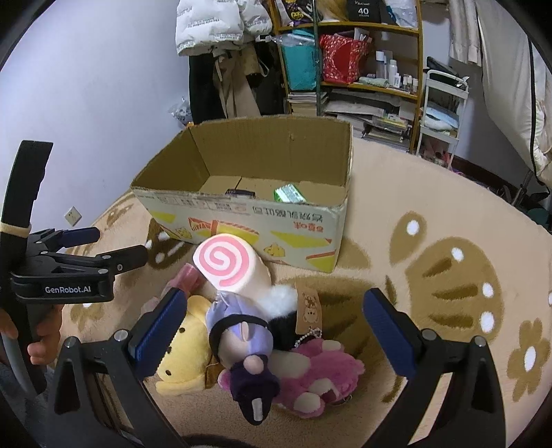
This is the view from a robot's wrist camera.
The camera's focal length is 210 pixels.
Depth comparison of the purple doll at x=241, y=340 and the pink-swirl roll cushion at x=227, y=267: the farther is the pink-swirl roll cushion.
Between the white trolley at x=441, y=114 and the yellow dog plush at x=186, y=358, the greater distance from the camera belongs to the white trolley.
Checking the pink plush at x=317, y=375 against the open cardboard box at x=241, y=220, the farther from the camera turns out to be the open cardboard box.
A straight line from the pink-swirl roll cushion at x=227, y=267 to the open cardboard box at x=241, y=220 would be 4 cm long.
